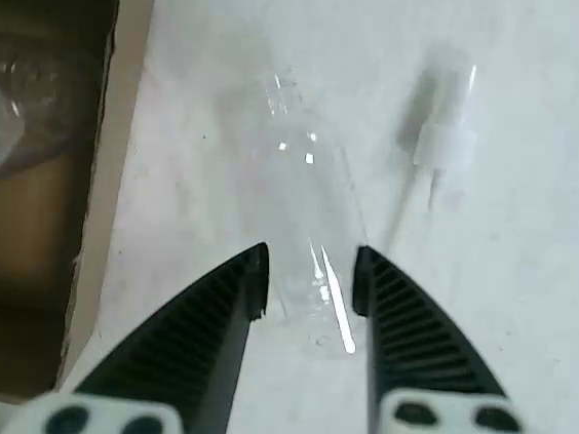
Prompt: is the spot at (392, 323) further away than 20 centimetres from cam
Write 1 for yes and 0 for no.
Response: 0

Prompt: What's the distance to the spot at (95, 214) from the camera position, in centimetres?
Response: ~17.4 centimetres

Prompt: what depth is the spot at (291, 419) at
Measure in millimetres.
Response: ~240 millimetres

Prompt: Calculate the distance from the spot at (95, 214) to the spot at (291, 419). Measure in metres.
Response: ~0.144 metres

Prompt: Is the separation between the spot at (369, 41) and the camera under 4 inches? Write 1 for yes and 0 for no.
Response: 0

